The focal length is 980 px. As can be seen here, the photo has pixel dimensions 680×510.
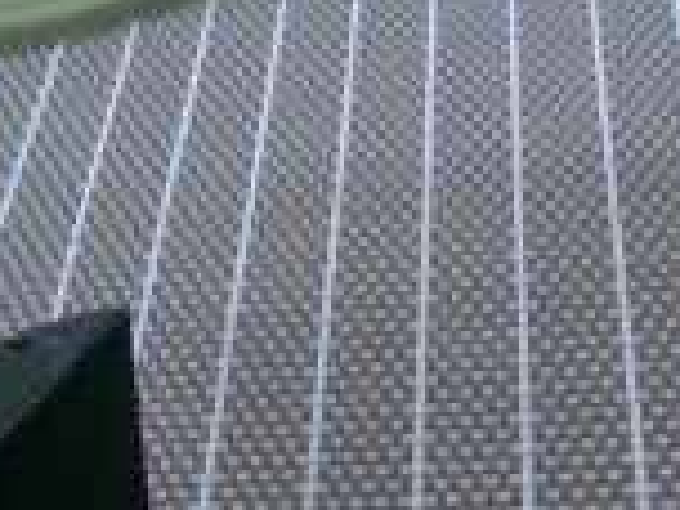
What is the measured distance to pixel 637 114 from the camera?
137 mm

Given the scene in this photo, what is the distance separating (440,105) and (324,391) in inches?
1.93

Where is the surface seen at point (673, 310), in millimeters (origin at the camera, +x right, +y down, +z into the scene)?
(42, 7, 118)

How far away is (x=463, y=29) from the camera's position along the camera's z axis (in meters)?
0.15

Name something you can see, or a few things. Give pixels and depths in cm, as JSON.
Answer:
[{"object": "mat", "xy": [530, 315], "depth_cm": 12.2}]

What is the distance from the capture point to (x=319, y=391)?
0.404 ft

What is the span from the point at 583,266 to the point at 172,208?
0.06 meters

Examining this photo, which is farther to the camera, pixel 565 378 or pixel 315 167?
pixel 315 167

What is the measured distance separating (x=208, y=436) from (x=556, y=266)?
0.05 meters

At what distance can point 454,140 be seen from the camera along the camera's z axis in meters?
0.14

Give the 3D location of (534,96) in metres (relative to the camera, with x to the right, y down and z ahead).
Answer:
(0.029, -0.024, 0.143)

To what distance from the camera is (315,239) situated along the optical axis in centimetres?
13.7

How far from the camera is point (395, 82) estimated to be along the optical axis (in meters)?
0.15

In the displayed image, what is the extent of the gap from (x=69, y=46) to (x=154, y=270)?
2.09 inches

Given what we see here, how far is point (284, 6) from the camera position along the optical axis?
16.7cm

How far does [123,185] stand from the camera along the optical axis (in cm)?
15.1

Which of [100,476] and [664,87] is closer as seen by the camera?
[100,476]
